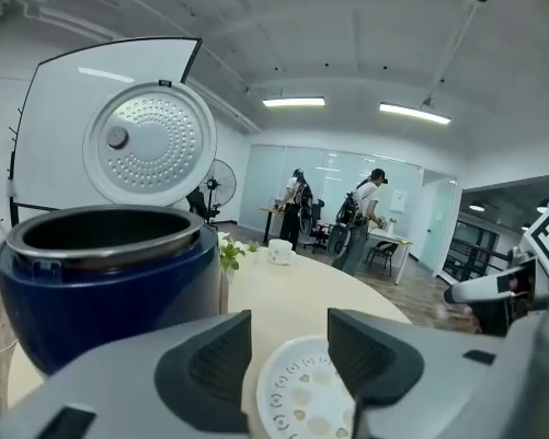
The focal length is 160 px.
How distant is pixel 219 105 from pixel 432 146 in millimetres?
4824

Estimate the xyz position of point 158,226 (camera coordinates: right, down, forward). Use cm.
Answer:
(-19.8, 0.9, 25.2)

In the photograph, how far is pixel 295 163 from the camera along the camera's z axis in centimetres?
407.9

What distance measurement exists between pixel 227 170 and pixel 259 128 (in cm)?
244.7

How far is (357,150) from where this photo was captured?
136.54 inches

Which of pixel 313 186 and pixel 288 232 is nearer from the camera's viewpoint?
pixel 288 232

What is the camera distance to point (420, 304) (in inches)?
64.84

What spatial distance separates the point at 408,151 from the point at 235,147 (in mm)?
4290

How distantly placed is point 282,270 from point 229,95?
434.4 centimetres

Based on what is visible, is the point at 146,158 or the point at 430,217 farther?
the point at 430,217

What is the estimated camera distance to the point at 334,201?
12.214 feet

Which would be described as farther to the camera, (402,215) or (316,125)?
(316,125)

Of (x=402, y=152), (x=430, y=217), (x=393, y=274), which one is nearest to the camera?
(x=393, y=274)

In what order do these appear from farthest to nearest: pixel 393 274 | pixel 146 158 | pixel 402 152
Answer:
pixel 402 152 > pixel 393 274 > pixel 146 158

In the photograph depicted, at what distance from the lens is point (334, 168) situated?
3701mm

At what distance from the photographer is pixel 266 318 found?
34.4 centimetres

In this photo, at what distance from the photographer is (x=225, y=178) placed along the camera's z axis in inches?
104.09

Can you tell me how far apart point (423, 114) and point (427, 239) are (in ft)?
10.92

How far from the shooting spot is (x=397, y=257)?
3.06m

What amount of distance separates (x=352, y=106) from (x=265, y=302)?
15.371 feet

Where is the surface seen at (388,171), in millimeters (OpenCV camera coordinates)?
(2554, -1135, 3200)

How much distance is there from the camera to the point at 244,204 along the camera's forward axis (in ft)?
15.49

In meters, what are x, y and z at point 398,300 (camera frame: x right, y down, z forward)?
(1.709, 1.113, 1.774)
